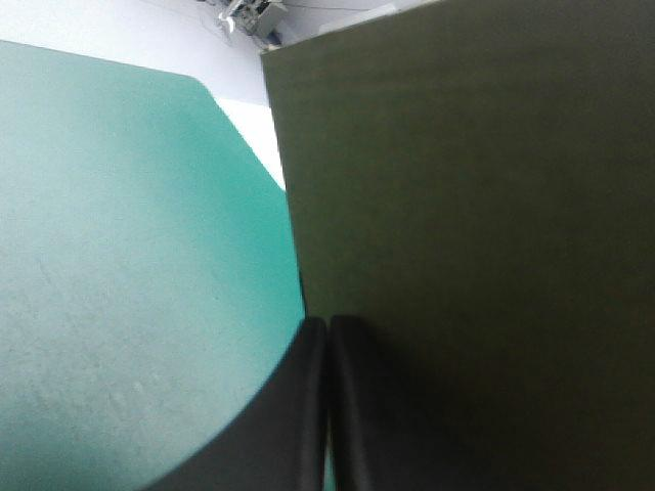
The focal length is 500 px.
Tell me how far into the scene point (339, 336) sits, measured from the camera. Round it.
Depth: 4 in.

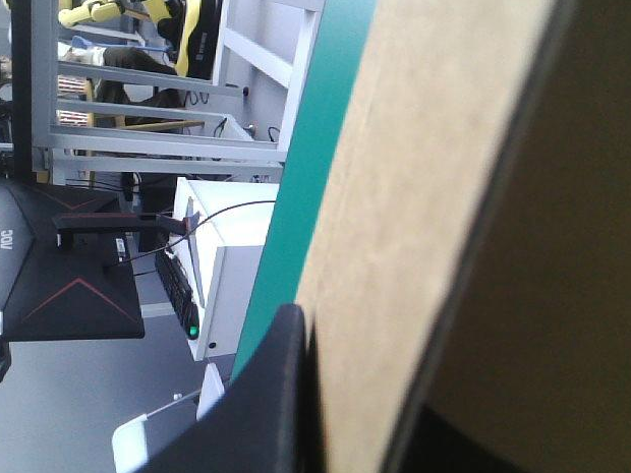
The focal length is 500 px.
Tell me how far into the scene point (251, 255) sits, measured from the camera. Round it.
Depth: 59 in.

